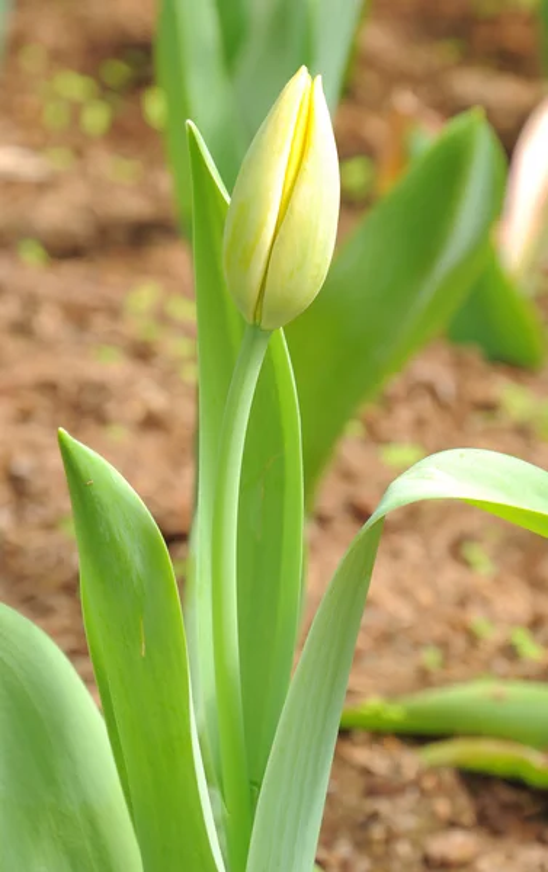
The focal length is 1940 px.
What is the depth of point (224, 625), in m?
0.488
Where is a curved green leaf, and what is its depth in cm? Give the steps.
Pixel: (259, 486)
Edge pixels: (195, 131), (259, 782)
Size in pixels = sqrt((259 - 195)^2 + (782 - 131)^2) = 654 px
Physical size ≈ 17.6 cm
Depth = focal length * physical size / size in pixels = 1940 * 17.6 / 654 = 52.2 cm
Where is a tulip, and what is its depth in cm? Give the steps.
Pixel: (285, 210)
Edge pixels: (265, 329), (305, 70)
Size in pixels = sqrt((305 - 265)^2 + (329 - 70)^2) = 262 px
Physical size ≈ 5.8 cm
Depth = focal length * physical size / size in pixels = 1940 * 5.8 / 262 = 42.9 cm
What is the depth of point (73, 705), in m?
0.487
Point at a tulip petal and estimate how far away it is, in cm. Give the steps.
Pixel: (262, 198)
Edge pixels: (244, 317), (303, 67)
Size in pixels = sqrt((303 - 244)^2 + (317 - 67)^2) = 257 px
Physical size ≈ 5.7 cm
Depth = focal length * physical size / size in pixels = 1940 * 5.7 / 257 = 43.0 cm
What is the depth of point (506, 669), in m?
0.764
